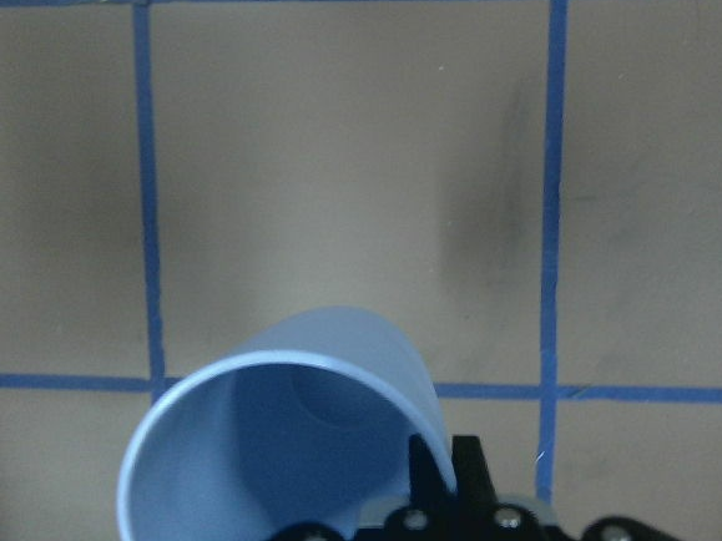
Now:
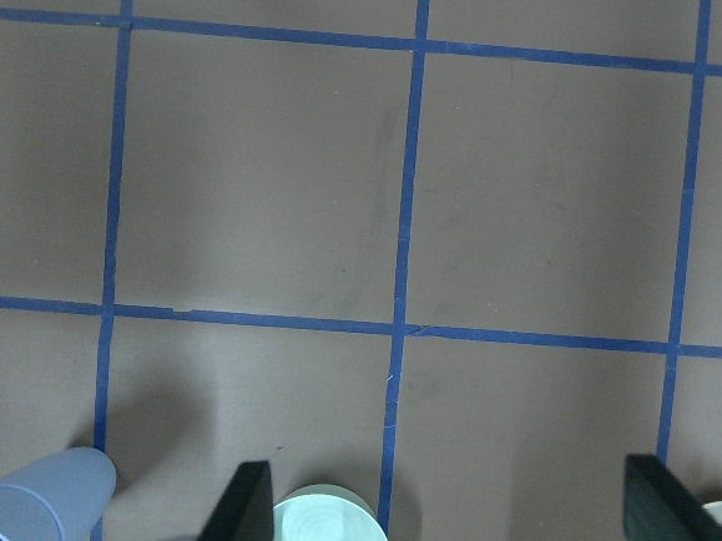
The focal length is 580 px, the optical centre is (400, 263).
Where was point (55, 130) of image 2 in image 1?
[66, 153]
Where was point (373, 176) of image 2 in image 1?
[501, 183]
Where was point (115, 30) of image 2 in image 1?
[128, 8]
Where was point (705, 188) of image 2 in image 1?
out of view
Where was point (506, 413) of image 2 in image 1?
[701, 496]
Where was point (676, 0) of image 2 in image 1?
out of view
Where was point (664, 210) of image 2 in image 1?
out of view
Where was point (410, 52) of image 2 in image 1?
[546, 1]
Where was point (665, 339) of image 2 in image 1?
out of view
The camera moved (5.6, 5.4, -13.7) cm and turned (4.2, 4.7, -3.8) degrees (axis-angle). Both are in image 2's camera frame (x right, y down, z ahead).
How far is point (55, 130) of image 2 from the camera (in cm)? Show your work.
Match in image 1: (66, 153)
Lens distortion: small
Without the rotation = (66, 153) rotated by (-4.2, -4.7, 3.8) degrees = (11, 168)
Disparity in x = 11 - 55 = -44 px
Pixels from centre = 11 - 400 = -389 px
Depth = (focal length × move right - pixels from centre × move ahead) / disparity = (580 × 5.6 - (-389) × (-13.7)) / (-44) = (3248 - 5329.3) / (-44) = -2081.3 / (-44) = 47.3 cm
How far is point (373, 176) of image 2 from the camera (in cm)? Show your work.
Match in image 1: (501, 183)
Lens distortion: small
Without the rotation = (501, 183) rotated by (-4.2, -4.7, 3.8) degrees = (456, 232)
Disparity in x = 456 - 373 = 83 px
Pixels from centre = 456 - 400 = 56 px
Depth = (focal length × move right - pixels from centre × move ahead) / disparity = (580 × 5.6 - 56 × (-13.7)) / 83 = (3248 - (-767.2)) / 83 = 4015.2 / 83 = 48.4 cm
